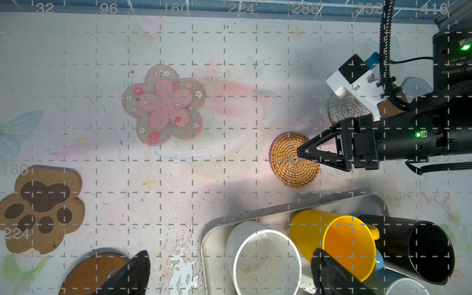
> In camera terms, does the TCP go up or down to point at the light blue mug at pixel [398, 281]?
Down
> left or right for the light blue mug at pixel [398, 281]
Right
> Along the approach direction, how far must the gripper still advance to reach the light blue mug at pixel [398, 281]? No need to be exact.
~60 mm
